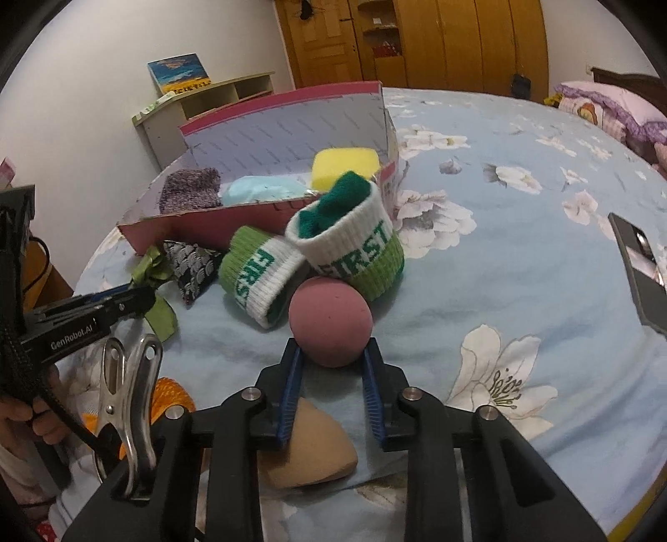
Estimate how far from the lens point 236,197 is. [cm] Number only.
20.4
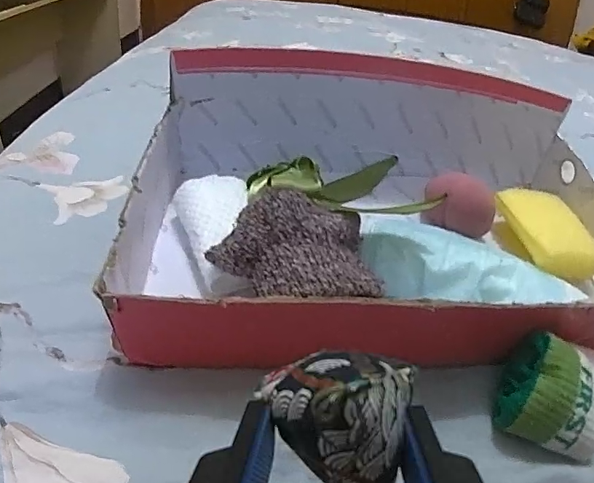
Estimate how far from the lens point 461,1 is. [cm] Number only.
243.5
